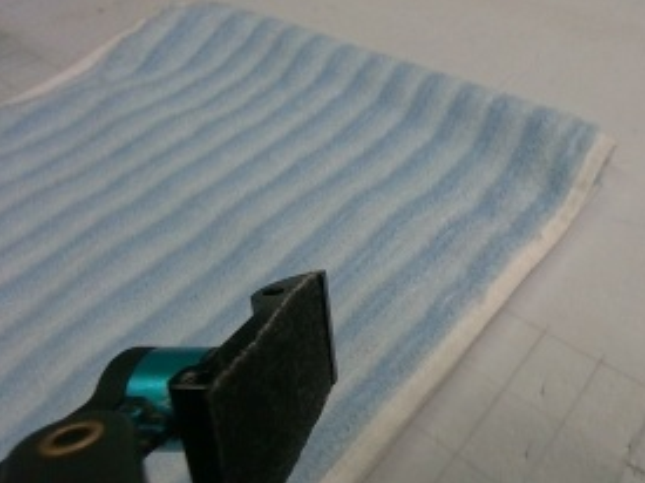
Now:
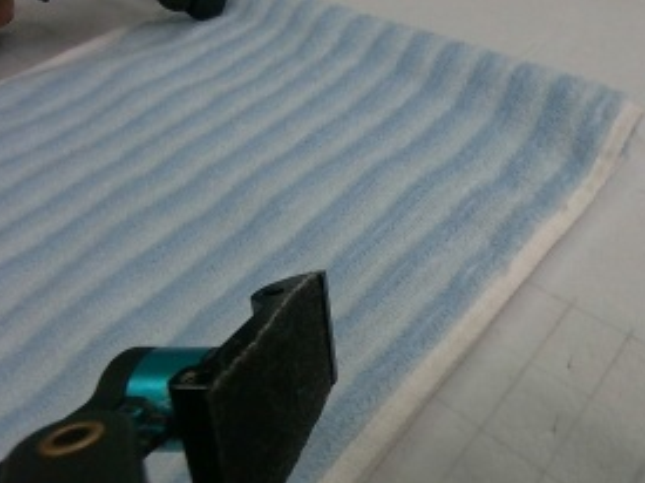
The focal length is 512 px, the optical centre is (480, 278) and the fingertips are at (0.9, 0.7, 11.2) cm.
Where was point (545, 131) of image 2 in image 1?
[521, 162]
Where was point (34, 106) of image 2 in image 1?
[19, 135]
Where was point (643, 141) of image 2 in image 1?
[616, 171]
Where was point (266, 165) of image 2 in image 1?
[249, 195]
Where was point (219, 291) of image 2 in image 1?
[202, 321]
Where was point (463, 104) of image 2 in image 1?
[443, 134]
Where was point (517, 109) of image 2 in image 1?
[495, 139]
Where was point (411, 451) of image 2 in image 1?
[388, 477]
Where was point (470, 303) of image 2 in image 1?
[446, 332]
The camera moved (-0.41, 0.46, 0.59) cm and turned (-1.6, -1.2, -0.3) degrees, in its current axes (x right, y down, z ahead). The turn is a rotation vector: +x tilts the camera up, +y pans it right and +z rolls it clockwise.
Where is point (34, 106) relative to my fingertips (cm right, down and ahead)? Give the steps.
In image 1: (19, 135)
Lens distortion: small
With the camera's turn undone = (19, 135) rotated by (1.6, 1.2, 0.3) degrees = (35, 120)
Shift in y = 120 - 106 = 14 px
Pixels from centre = 120 - 278 = -158 px
Depth = (focal length · move down - pixels from centre · move ahead) / shift = (512 · 0.46 - (-158) · 0.59) / 14 = (235.52 - (-93.22)) / 14 = 328.74 / 14 = 23.5 cm
Right of the camera ≈ -20.7 cm
Down from the camera ≈ -8.0 cm
From the fingertips = (right, down, depth) - fingertips = (-20.7, -8.0, 23.5) - (0.9, 0.7, 11.2) = (-21.6, -8.7, 12.3) cm
Is that point where the fingertips would close? no
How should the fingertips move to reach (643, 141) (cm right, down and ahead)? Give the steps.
In image 1: (616, 171)
Lens distortion: small
With the camera's turn undone = (616, 171) rotated by (1.6, 1.2, 0.3) degrees = (629, 156)
Shift in y = 156 - 141 = 15 px
Pixels from centre = 156 - 278 = -122 px
Depth = (focal length · move down - pixels from centre · move ahead) / shift = (512 · 0.46 - (-122) · 0.59) / 15 = (235.52 - (-71.98)) / 15 = 307.5 / 15 = 20.5 cm
Right of the camera = (x - centre x) · depth / focal length = (643 - 480) · 20.5 / 512 = 6.5 cm
Down from the camera = (y - centre y) · depth / focal length = (141 - 278) · 20.5 / 512 = -5.5 cm
From the fingertips = (right, down, depth) - fingertips = (6.5, -5.5, 20.5) - (0.9, 0.7, 11.2) = (5.6, -6.2, 9.3) cm
Is that point where the fingertips would close? no
